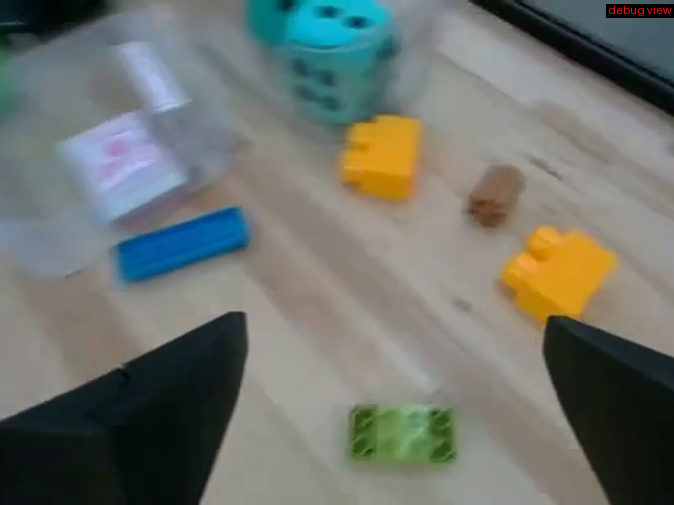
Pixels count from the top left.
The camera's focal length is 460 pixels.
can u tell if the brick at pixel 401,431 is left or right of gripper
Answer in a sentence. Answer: To grasp the brick at pixel 401,431, the jaws have to slide right.
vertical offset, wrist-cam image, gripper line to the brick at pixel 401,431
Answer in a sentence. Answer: To line the gripper up with the brick at pixel 401,431 in its own frame, it must move 13.9 centimeters down.
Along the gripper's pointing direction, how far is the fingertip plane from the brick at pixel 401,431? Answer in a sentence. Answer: Counting only the direction the gripper points, the brick at pixel 401,431 is ahead of the jaw tips by 12.1 centimeters.
